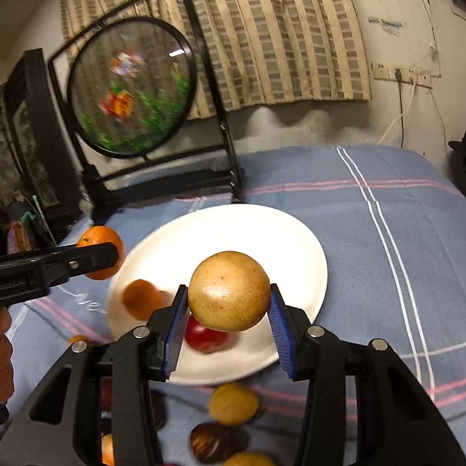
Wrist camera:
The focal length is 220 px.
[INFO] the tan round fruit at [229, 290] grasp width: 4 centimetres
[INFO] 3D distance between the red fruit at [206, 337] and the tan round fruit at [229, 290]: 9 centimetres
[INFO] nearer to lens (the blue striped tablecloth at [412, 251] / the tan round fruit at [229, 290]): the tan round fruit
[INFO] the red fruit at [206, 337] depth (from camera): 17 centimetres
